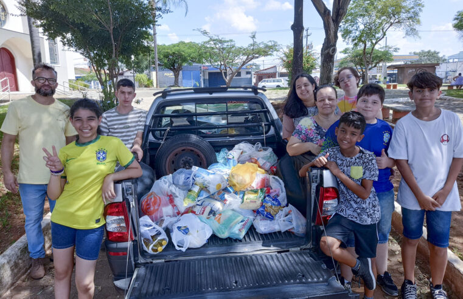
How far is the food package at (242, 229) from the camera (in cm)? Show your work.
Edge pixels: (248, 216), (233, 239)
Physical size: about 22.5 cm
Apparent size = sqrt((248 - 233)^2 + (239 - 216)^2) = 27 px
Focal length: about 320 px
Distance from the camera = focal length * physical size / apparent size = 320 * 22.5 / 27 = 266.7 cm
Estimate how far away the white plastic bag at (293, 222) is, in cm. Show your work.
Edge pixels: (290, 204), (290, 231)
Physical size: about 23.4 cm
Apparent size = 231 - 204 = 27 px
Distance from the camera = focal length * physical size / apparent size = 320 * 23.4 / 27 = 277.3 cm
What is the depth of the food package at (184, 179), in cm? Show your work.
Edge pixels: (183, 168), (183, 190)
Physical size: about 21.8 cm
Apparent size = 190 - 168 = 22 px
Distance from the camera = focal length * physical size / apparent size = 320 * 21.8 / 22 = 317.1 cm
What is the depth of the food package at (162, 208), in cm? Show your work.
Edge pixels: (140, 210), (178, 211)
Physical size: about 33.9 cm
Apparent size = sqrt((178 - 140)^2 + (211 - 210)^2) = 38 px
Distance from the camera = focal length * physical size / apparent size = 320 * 33.9 / 38 = 285.5 cm
